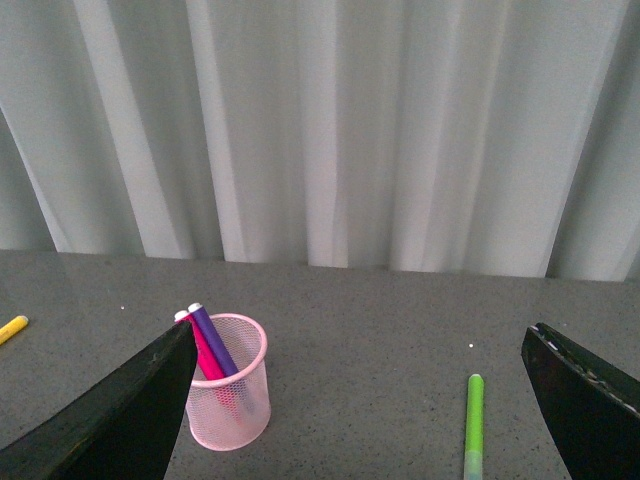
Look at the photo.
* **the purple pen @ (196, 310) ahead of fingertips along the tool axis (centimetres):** 21.3
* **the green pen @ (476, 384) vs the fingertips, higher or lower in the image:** lower
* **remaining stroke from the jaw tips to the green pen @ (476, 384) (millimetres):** 215
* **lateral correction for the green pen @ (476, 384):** right
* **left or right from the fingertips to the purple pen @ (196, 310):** left
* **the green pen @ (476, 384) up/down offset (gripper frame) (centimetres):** down by 26.9
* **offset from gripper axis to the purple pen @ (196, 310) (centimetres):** left by 12.4 and down by 16.8
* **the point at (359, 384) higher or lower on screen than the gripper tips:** lower
